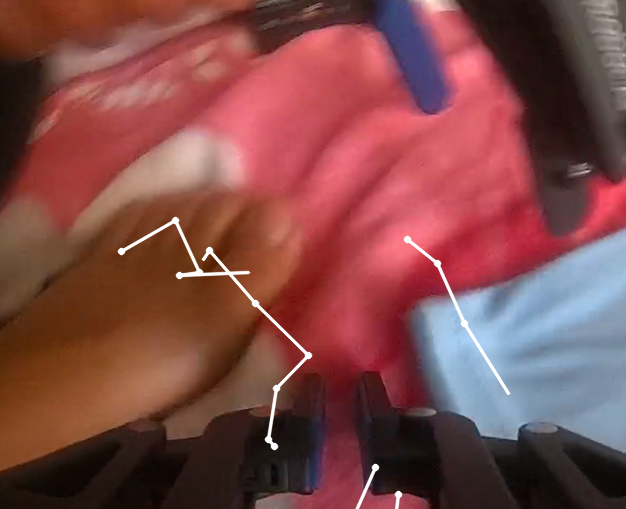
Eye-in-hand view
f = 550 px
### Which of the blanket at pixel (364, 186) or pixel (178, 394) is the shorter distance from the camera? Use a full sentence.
Comparing the blanket at pixel (364, 186) with pixel (178, 394), the nearer to the camera is pixel (178, 394).

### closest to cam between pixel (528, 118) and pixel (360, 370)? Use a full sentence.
For pixel (528, 118) versus pixel (360, 370), closer to the camera is pixel (528, 118).

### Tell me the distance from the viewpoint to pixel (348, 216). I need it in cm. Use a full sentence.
The camera sees pixel (348, 216) at a depth of 22.5 centimetres.

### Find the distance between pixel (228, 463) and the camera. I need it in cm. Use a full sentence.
From the viewpoint of this photo, pixel (228, 463) is 7.5 centimetres away.

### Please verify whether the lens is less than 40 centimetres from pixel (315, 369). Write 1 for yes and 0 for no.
1

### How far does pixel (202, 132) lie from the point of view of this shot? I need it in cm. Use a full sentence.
The distance between the lens and pixel (202, 132) is 26.8 centimetres.

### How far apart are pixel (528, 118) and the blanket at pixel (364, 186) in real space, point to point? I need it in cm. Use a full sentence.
Measured point to point, pixel (528, 118) and the blanket at pixel (364, 186) are 11.3 centimetres apart.

